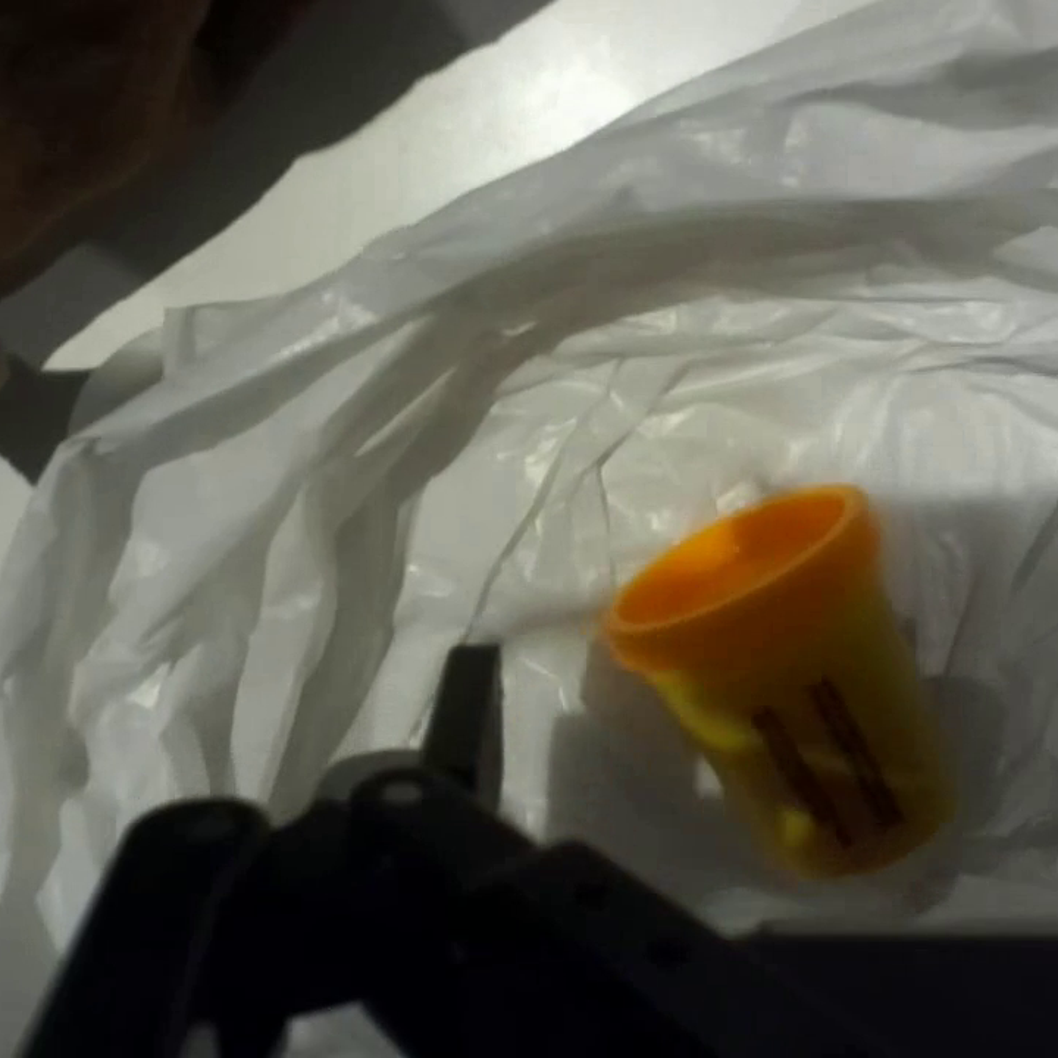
[request] Report the longest visible dimension of the yellow cup. Say it as you would aloud.
[reply] Seven centimetres.
[request] Not the length, the width: how wide is the yellow cup? Say it as you would aloud.
[reply] Four centimetres.
[request] What depth does the camera see the yellow cup at? Say it as you would aloud.
[reply] Seventeen centimetres.
